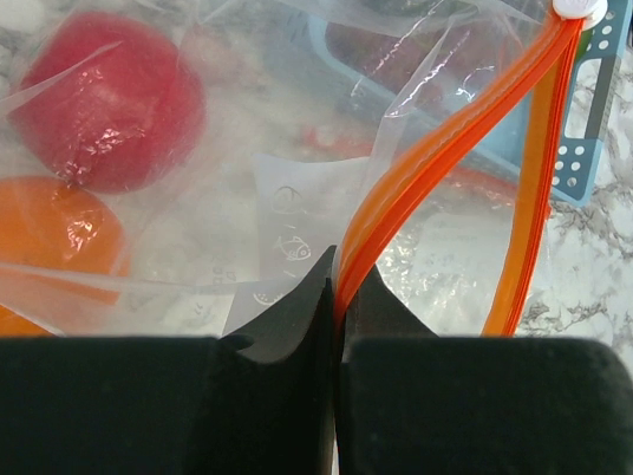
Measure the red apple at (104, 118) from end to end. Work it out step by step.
Real size ≈ 9.5 cm
Endpoints: (62, 177), (163, 36)
Apparent size = √((163 − 62)² + (177 − 36)²) = 173 px
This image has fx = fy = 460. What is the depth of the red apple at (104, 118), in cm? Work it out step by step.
Depth = focal length × real size / apparent size = 460 × 9.5 / 173 = 25.3 cm
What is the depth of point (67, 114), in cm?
23.0
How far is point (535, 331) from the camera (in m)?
0.52
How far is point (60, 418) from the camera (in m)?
0.03
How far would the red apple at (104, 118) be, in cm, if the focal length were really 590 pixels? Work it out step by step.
Depth = focal length × real size / apparent size = 590 × 9.5 / 173 = 32.4 cm
